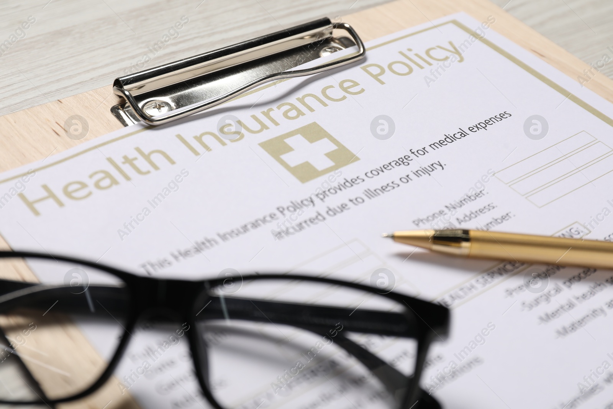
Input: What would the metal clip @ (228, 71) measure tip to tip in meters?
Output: 0.097m.
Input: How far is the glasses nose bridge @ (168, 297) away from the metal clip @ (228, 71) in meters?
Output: 0.107m.
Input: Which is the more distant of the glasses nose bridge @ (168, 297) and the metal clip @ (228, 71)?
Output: The metal clip.
